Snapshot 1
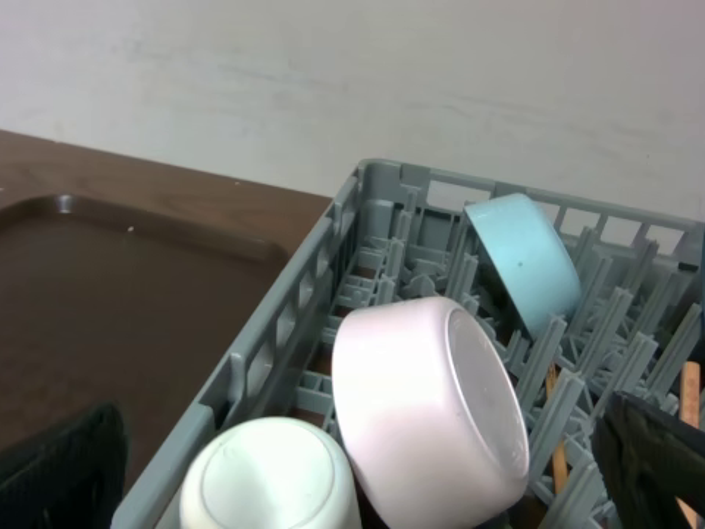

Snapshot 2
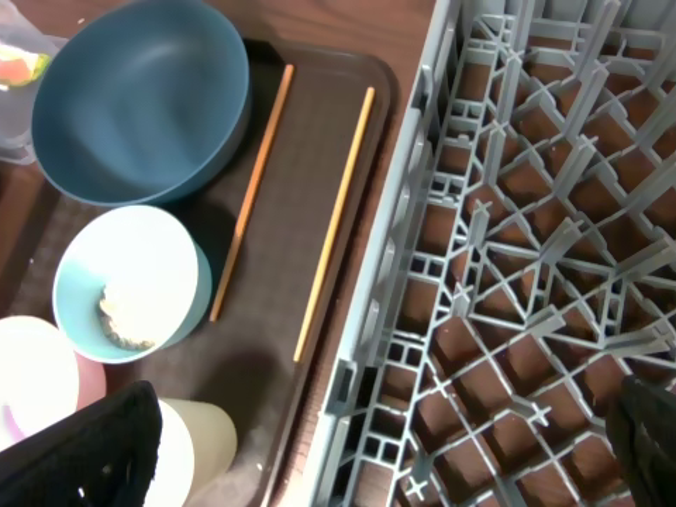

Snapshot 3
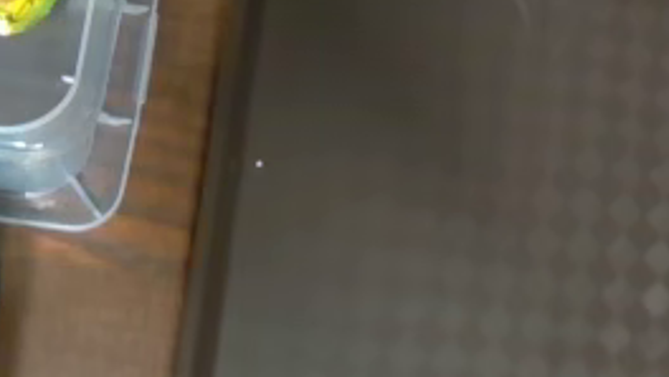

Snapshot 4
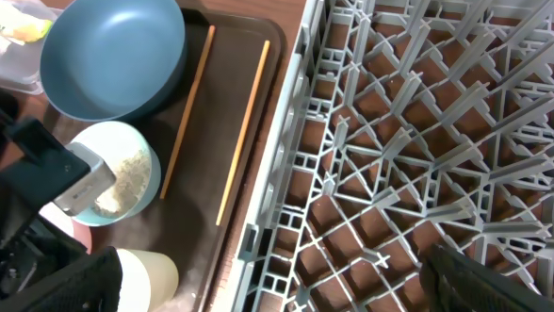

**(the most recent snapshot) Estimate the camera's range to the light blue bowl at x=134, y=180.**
It's roughly 360 millimeters from the lens.

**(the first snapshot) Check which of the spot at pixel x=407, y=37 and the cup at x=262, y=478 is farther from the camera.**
The spot at pixel x=407, y=37 is further.

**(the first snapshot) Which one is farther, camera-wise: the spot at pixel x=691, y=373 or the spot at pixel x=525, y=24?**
That's the spot at pixel x=525, y=24.

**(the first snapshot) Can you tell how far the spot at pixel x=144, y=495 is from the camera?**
That's 153 millimeters.

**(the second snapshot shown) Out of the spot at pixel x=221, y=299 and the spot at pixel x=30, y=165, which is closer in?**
I'd say the spot at pixel x=221, y=299.

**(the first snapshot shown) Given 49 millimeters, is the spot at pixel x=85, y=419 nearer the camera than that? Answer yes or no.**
no

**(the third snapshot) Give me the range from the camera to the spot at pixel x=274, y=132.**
Roughly 330 millimeters.

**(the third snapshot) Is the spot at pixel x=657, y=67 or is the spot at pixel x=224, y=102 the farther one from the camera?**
the spot at pixel x=657, y=67

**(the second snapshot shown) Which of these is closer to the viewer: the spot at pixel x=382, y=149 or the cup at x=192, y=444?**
The closer one is the cup at x=192, y=444.

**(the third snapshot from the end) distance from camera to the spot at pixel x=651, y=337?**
236 millimeters, roughly.

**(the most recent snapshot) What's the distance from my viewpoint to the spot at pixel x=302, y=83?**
321 millimeters.

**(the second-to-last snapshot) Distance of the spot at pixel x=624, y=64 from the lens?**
The spot at pixel x=624, y=64 sits about 373 millimeters away.

